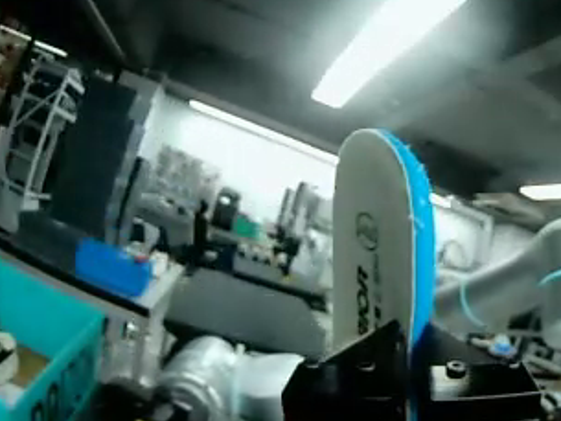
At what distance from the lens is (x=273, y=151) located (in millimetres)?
5138

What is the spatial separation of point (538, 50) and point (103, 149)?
8.342 feet

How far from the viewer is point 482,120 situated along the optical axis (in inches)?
123.57

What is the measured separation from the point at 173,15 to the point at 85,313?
324.3 centimetres

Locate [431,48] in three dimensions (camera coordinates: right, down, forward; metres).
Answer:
(1.117, -1.276, 2.682)

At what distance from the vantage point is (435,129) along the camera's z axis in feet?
12.178

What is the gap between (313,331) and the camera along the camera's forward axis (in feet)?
6.210

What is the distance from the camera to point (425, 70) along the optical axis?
2.991 metres

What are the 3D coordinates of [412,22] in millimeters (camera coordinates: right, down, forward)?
(651, -1004, 1810)

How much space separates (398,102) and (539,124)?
4.683 ft

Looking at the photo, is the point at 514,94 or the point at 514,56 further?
the point at 514,94

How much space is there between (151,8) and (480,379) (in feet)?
14.315

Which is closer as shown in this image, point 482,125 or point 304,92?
point 482,125

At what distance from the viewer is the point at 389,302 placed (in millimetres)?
114

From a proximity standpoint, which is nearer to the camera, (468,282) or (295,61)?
(468,282)

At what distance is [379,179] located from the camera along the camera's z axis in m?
0.116

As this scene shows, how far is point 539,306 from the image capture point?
0.430 m

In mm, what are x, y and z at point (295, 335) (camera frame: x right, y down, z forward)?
(44, 568, 1730)

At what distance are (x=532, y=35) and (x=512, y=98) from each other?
77.3 centimetres

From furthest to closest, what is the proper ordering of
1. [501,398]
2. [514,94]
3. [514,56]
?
[514,94] → [514,56] → [501,398]

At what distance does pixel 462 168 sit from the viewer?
438.9cm

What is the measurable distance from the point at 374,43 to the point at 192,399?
2.218m

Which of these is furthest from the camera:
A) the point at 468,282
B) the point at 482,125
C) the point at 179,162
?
the point at 179,162
